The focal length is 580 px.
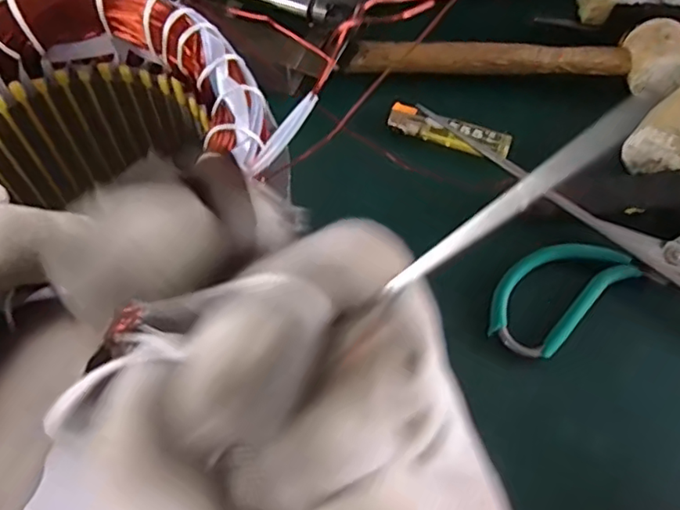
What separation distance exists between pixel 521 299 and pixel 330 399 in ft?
0.960

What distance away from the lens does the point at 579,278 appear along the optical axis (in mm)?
360

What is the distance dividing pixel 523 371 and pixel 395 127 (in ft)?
0.617

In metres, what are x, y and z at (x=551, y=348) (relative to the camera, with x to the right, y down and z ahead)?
(0.122, 0.054, 0.339)

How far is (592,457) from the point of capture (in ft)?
1.048

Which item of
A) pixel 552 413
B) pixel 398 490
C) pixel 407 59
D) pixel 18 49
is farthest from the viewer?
pixel 407 59

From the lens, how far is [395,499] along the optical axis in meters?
0.095

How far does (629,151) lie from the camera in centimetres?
39.4

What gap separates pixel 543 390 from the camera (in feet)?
1.108

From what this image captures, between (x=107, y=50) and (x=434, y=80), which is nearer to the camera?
(x=107, y=50)

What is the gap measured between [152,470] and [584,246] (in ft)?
1.083

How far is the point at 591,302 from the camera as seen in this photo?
35.2 cm

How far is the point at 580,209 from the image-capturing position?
37.6 centimetres

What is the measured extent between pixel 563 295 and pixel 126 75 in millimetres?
274

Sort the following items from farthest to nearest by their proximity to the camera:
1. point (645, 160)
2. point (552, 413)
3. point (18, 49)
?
point (645, 160) → point (552, 413) → point (18, 49)

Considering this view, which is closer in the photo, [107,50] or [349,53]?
[107,50]

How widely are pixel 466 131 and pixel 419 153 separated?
36 millimetres

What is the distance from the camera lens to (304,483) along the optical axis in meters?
0.090

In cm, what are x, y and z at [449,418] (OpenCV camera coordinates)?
(2.3, 3.5, 12.3)

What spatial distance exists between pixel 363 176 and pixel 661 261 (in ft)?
0.653

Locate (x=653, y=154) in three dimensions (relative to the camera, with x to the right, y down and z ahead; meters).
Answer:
(0.203, -0.065, 0.380)

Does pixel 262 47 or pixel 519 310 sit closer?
pixel 519 310

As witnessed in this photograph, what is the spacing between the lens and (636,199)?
376 millimetres
